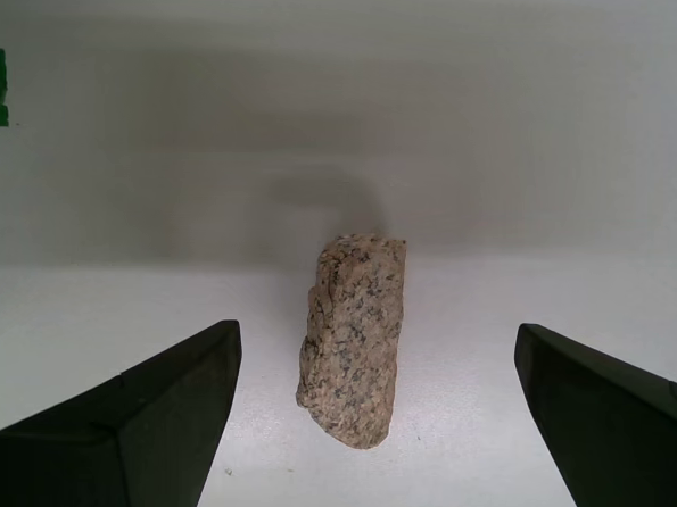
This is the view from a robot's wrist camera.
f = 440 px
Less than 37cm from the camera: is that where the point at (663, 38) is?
Yep
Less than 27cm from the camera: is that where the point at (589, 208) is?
Yep
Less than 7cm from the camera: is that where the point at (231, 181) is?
Nope
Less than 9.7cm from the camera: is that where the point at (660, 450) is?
Yep
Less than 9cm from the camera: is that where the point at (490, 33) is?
Nope
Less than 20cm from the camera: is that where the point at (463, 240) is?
Yep
